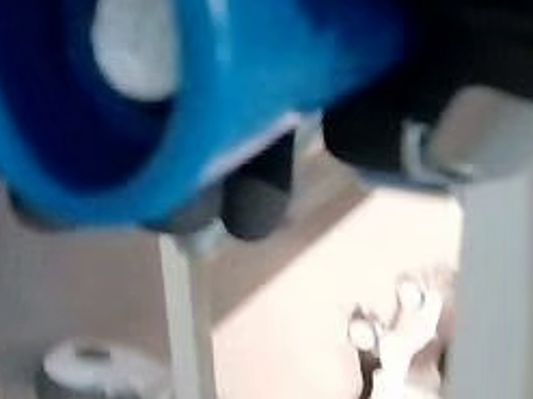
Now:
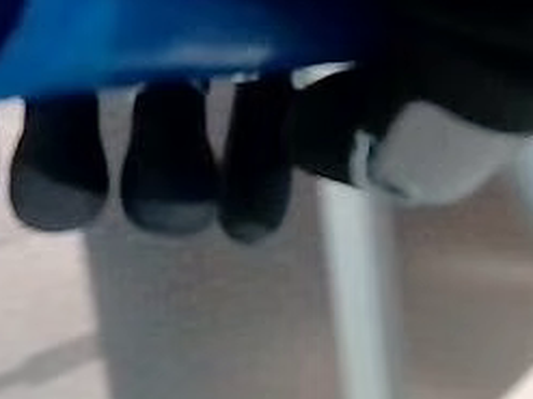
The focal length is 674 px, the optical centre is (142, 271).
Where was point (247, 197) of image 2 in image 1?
moved
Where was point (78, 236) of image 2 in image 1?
out of view
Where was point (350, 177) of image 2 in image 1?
on the gripper
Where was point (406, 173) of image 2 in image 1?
on the gripper
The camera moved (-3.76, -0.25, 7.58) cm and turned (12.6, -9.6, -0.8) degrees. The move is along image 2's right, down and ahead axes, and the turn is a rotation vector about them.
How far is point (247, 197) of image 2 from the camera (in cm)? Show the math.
Same point in image 1: it moved, so can't triangulate
Estimated depth ~ 13.0 cm
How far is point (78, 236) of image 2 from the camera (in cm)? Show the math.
Same point in image 1: out of view, so can't triangulate
Estimated depth ~ 53.6 cm
